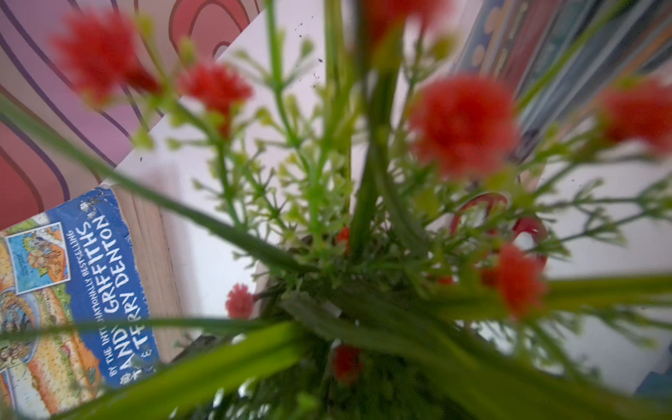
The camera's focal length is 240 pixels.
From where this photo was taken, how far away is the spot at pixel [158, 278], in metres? 0.168
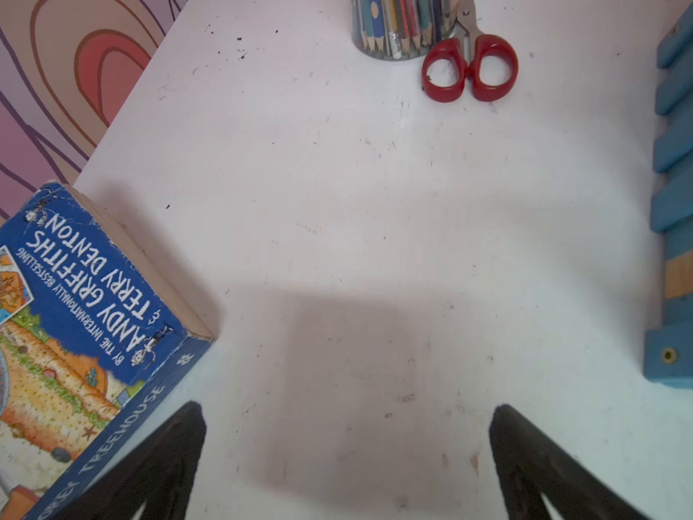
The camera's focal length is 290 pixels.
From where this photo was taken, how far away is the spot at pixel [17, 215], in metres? 0.165
